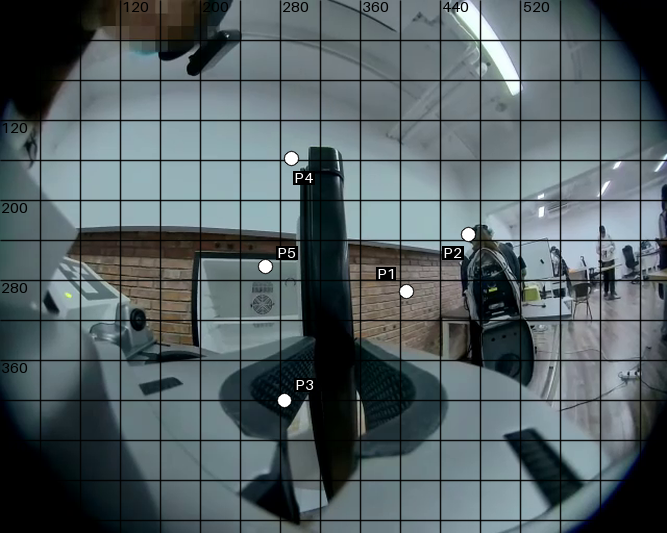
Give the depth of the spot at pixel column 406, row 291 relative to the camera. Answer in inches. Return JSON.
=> {"result_in": 50.7}
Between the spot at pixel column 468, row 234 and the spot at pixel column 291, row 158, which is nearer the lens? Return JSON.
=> {"result": "spot at pixel column 291, row 158"}
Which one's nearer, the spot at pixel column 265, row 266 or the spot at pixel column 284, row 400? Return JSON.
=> {"result": "spot at pixel column 284, row 400"}
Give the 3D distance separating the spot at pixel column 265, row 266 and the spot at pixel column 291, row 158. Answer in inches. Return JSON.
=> {"result_in": 32.3}
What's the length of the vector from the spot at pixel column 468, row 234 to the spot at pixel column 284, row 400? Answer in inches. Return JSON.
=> {"result_in": 106.5}
